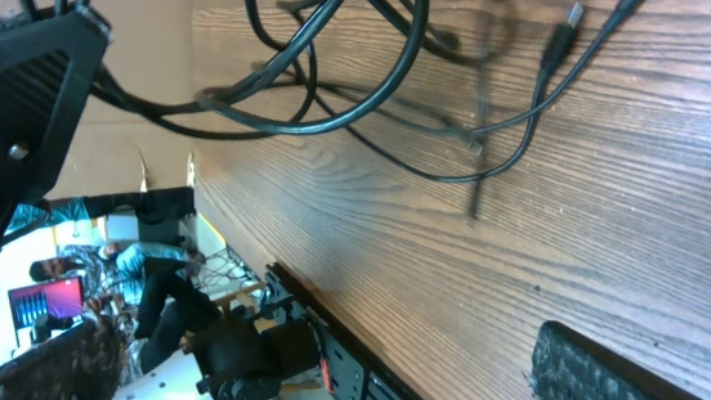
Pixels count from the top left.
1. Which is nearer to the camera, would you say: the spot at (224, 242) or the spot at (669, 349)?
spot at (669, 349)
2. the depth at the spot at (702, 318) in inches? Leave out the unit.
9.4
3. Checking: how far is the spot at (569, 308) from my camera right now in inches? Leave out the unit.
11.7
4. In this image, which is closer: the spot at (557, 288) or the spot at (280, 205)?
spot at (557, 288)
